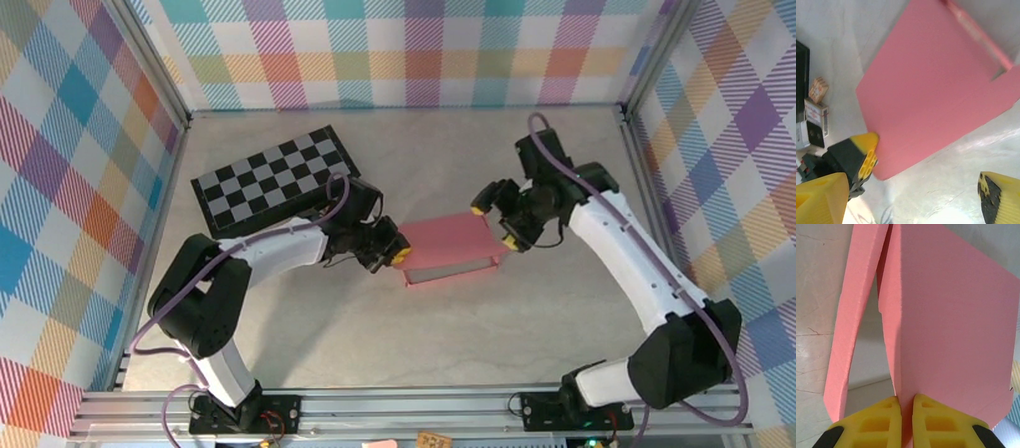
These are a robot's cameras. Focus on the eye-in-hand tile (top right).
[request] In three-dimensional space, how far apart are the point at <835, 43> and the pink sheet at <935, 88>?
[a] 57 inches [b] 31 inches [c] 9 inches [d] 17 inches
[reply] c
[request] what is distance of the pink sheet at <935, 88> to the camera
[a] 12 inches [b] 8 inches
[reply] b
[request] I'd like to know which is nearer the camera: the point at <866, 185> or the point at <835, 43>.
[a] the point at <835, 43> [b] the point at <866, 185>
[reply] a
